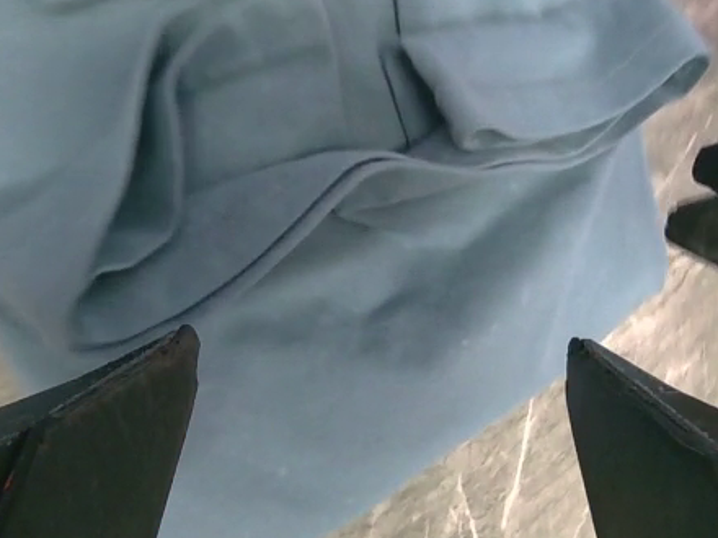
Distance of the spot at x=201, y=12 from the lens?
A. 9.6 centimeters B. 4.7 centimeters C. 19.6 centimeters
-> C. 19.6 centimeters
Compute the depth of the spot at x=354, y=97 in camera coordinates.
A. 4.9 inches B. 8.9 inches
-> B. 8.9 inches
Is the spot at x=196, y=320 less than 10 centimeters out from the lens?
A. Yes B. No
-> B. No
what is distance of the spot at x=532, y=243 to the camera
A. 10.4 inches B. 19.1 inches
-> A. 10.4 inches
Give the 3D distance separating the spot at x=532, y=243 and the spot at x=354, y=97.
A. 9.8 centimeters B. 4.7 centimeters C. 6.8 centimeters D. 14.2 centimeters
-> A. 9.8 centimeters
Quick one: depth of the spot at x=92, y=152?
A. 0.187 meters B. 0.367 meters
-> A. 0.187 meters
